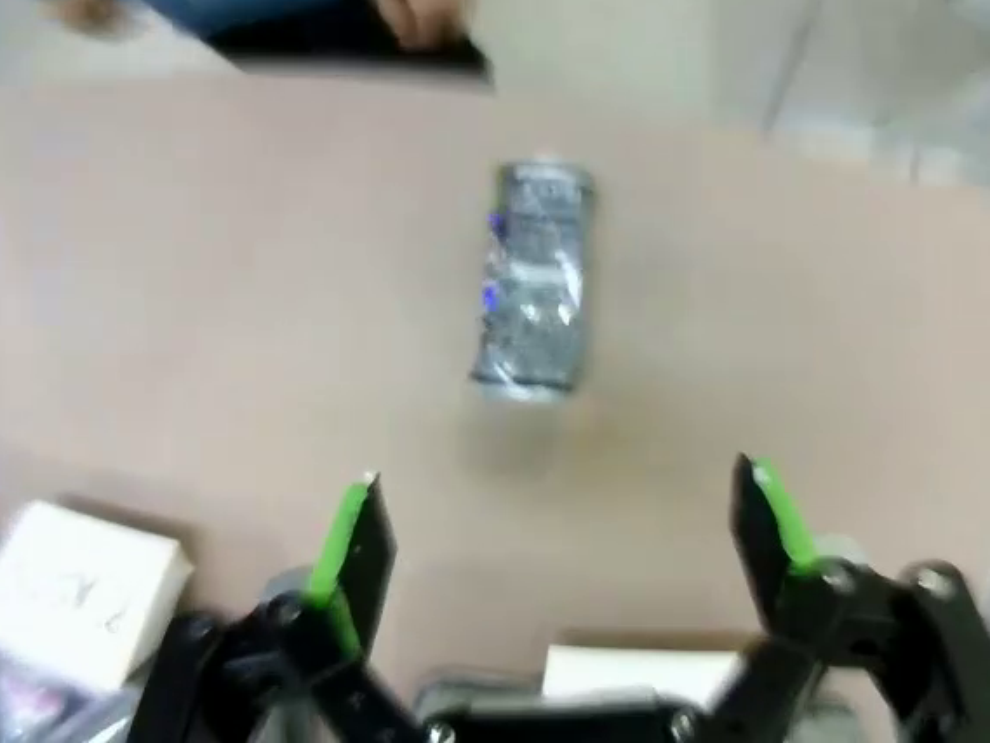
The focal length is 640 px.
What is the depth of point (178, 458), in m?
0.336
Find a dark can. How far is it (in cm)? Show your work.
Location: (535, 277)
Edge pixels: (525, 398), (554, 160)
Apparent size = √((554 − 525)² + (398 − 160)²) = 240 px
Actual size ≈ 10.9 cm
Depth = focal length × actual size ÷ apparent size = 640 × 10.9 ÷ 240 = 29.1 cm
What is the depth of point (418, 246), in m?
0.331
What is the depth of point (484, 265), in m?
0.330
